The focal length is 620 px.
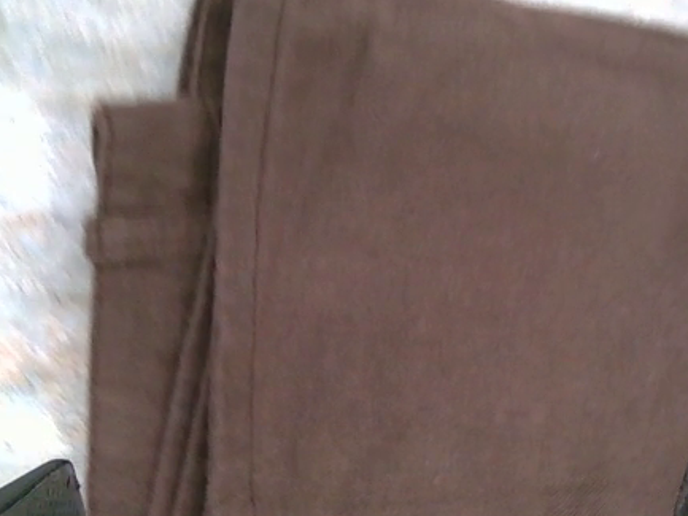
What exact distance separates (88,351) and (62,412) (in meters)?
0.021

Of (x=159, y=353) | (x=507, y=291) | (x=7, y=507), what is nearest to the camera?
(x=7, y=507)

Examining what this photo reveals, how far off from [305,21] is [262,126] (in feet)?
0.138

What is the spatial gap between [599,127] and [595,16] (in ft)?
0.162

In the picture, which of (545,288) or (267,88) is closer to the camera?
(267,88)

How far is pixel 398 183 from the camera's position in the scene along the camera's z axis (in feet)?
0.752

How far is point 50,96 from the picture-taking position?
0.199 metres

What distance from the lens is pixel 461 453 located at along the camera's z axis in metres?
0.233

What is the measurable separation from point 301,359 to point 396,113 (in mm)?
95

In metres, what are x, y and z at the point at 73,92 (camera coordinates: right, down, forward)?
(-0.085, -0.052, 0.201)

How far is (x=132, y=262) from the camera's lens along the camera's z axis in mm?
190

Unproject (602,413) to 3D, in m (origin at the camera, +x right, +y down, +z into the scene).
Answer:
(0.110, 0.066, 0.256)

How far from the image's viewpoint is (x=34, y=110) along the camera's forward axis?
0.648ft

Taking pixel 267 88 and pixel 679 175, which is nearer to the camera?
pixel 267 88

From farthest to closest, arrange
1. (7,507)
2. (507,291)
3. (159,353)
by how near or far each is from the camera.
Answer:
(507,291) → (159,353) → (7,507)

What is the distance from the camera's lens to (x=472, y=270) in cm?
23.8

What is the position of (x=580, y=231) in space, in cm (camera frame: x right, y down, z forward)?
(9.8, -1.1, 25.4)

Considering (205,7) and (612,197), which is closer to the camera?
(205,7)

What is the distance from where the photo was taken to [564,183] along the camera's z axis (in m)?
0.252

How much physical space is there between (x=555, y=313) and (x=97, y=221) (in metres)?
0.174

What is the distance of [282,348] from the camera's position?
0.682ft

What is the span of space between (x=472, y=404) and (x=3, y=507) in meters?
0.186

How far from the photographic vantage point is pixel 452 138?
0.776ft
